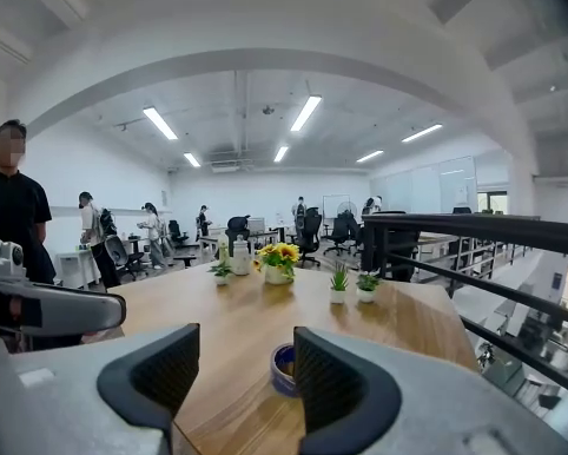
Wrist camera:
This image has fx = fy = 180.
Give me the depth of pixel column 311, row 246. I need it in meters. 3.392 m
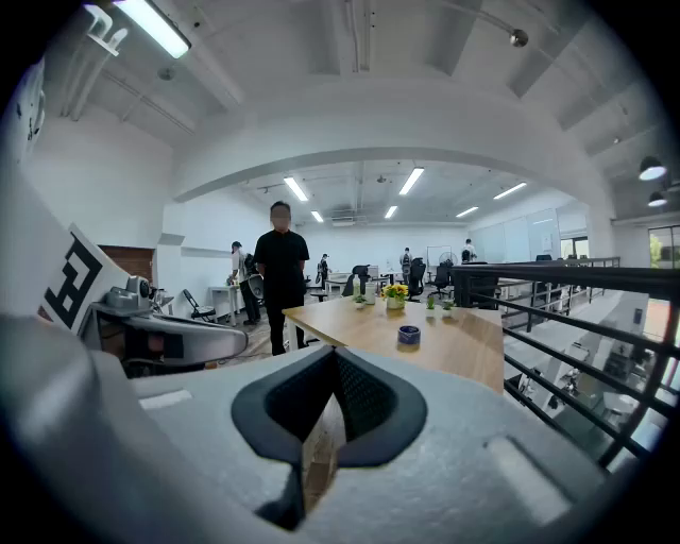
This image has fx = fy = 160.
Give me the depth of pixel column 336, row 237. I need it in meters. 5.861 m
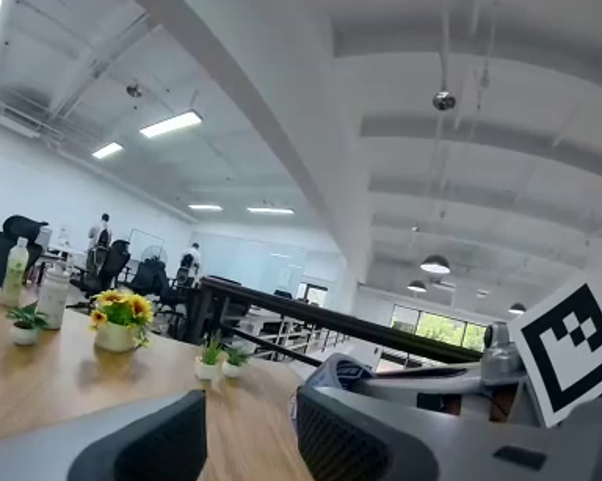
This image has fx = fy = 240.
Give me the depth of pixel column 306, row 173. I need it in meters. 2.242 m
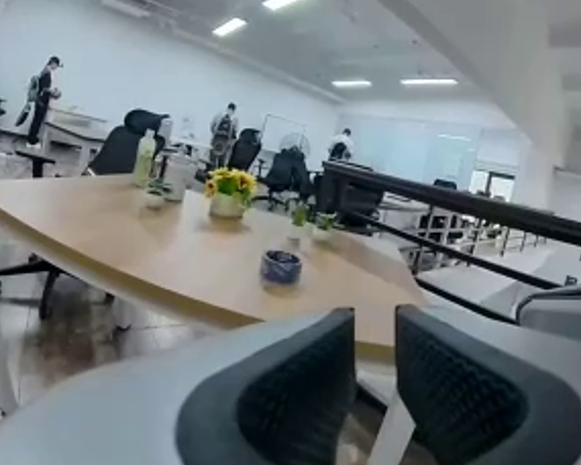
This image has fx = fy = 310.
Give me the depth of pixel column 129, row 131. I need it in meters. 1.889 m
